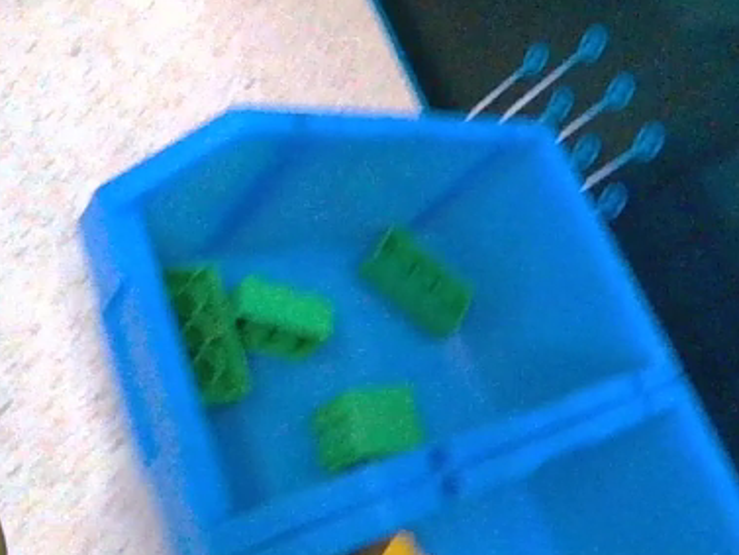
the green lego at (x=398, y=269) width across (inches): 1.4
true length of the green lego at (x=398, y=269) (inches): 2.5
